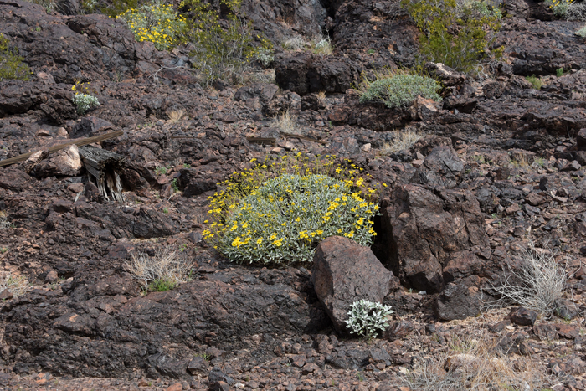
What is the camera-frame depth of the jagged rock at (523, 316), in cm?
310.9
